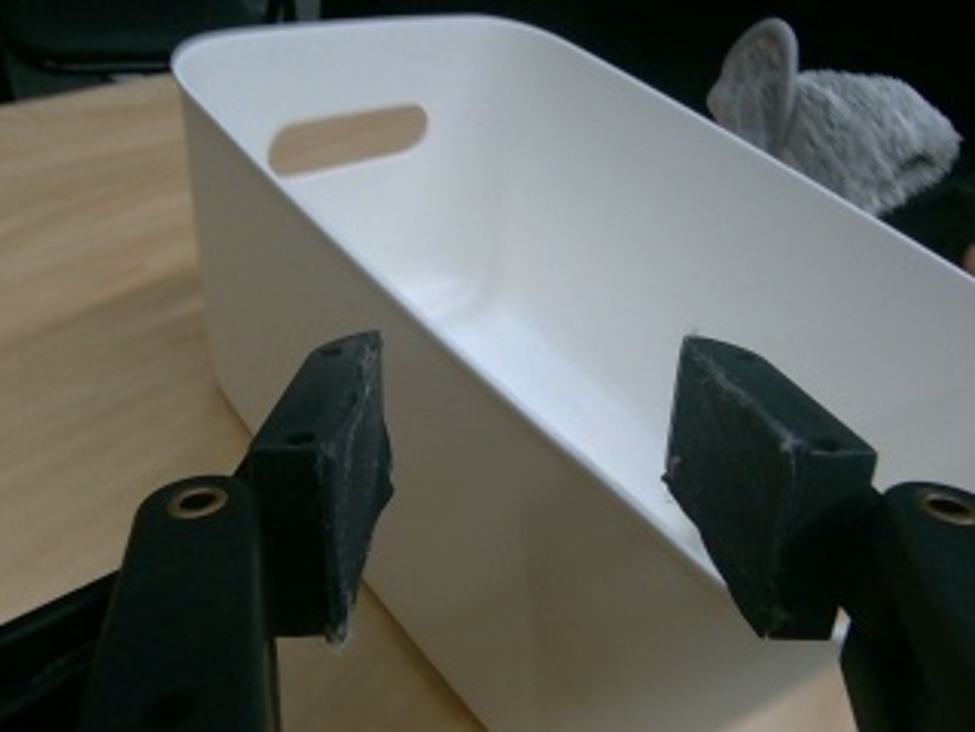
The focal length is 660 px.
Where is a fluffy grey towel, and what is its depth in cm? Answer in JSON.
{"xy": [851, 129], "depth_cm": 27.3}
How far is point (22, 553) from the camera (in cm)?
23.4
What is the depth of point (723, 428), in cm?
8.8
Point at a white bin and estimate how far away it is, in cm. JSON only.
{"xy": [574, 230], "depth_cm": 33.3}
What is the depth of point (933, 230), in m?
0.265
